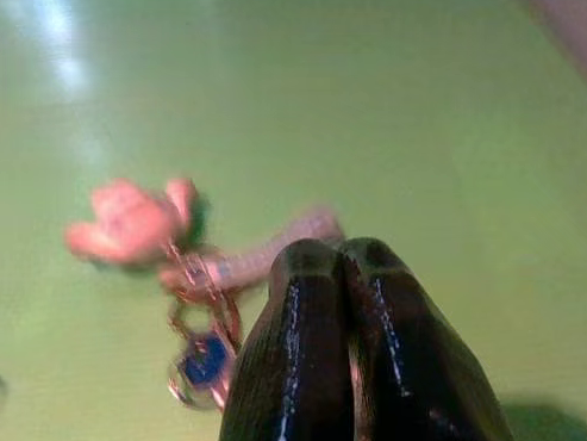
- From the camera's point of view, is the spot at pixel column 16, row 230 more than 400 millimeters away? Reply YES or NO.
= NO
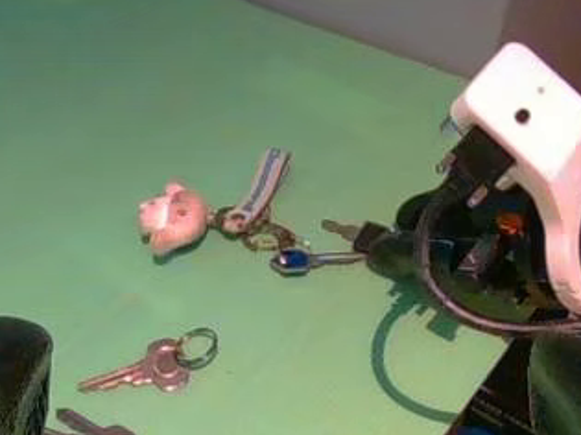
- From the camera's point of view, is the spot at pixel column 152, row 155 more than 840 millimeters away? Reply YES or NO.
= NO
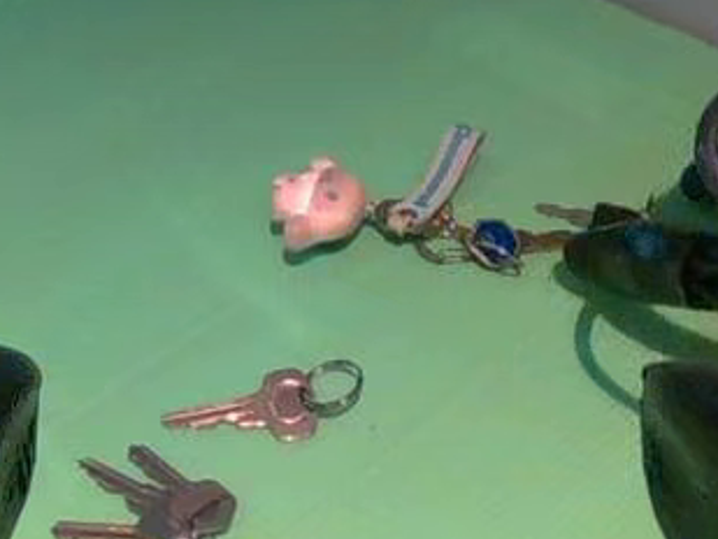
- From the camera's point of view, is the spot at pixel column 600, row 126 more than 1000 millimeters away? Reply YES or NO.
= NO
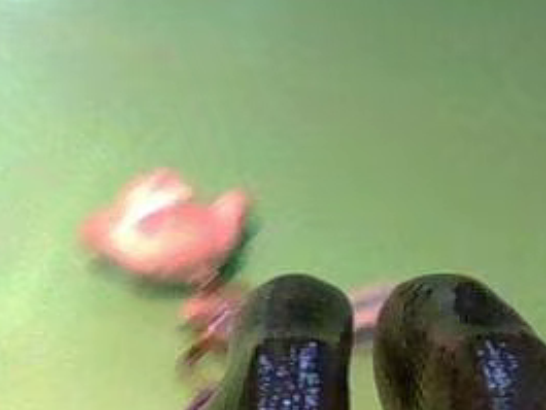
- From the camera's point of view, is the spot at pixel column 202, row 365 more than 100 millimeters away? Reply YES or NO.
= YES
